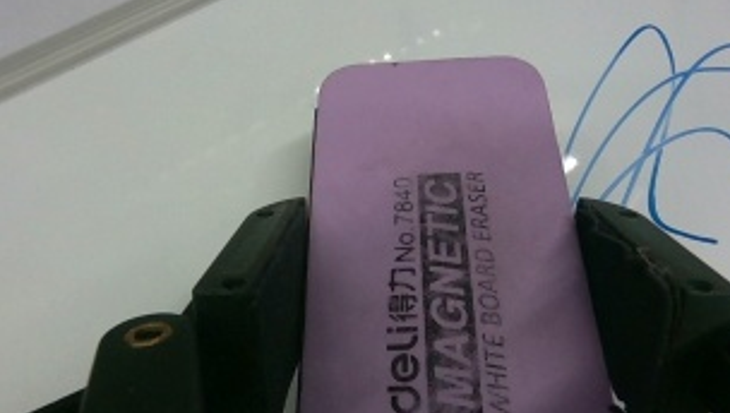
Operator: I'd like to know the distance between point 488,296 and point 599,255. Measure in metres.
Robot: ~0.018 metres.
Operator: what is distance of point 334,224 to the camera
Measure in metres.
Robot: ~0.088 metres.
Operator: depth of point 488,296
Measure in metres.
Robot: ~0.080 metres.
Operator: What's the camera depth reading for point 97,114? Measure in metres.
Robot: ~0.158 metres.
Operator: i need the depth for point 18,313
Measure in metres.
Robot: ~0.127 metres.
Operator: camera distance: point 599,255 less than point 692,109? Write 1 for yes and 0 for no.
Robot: 1
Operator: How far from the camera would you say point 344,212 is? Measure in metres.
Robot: ~0.089 metres.
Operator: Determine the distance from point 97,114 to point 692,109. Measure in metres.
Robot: ~0.171 metres.
